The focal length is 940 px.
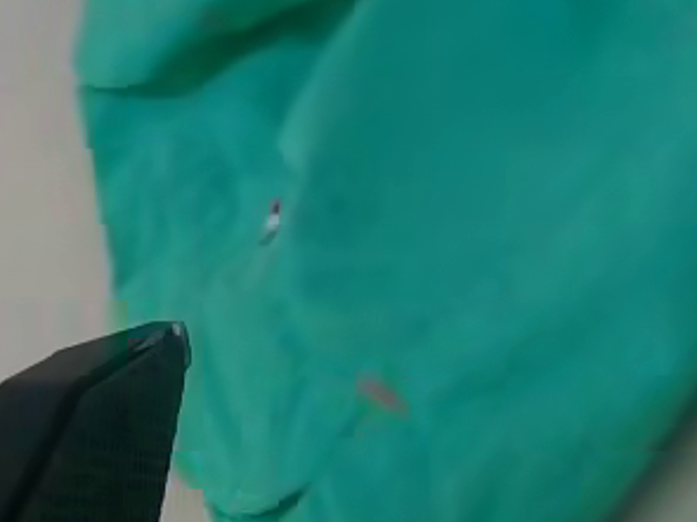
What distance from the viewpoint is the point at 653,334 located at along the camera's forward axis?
0.153 metres

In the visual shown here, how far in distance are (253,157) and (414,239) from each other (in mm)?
75

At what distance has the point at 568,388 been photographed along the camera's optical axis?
0.503ft

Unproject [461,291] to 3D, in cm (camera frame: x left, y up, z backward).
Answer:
(-2.2, -0.6, -18.1)

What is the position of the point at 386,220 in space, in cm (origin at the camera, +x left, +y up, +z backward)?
(-0.8, 0.9, -20.1)

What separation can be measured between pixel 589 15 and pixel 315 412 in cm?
13.8

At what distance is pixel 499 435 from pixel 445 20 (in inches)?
5.27

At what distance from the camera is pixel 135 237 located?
0.812ft

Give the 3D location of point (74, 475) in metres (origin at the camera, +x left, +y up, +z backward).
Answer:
(0.021, -0.017, -0.074)

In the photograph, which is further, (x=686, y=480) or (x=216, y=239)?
(x=216, y=239)

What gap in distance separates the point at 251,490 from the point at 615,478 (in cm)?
6.5

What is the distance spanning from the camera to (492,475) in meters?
0.148

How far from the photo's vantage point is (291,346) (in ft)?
0.609

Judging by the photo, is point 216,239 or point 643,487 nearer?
point 643,487

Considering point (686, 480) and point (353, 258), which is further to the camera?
point (353, 258)

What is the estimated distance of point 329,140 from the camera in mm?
214

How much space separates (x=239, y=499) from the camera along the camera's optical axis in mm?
172

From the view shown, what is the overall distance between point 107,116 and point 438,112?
0.378 ft

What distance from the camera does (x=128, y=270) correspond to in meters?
0.239

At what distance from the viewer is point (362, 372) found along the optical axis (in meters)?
0.175
